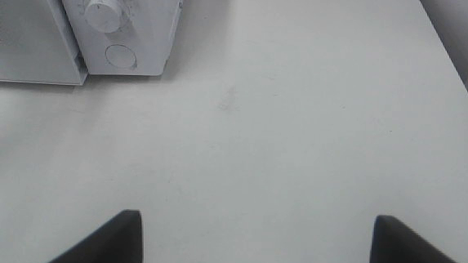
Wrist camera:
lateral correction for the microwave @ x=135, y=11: left
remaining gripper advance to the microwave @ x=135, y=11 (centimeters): 37.5
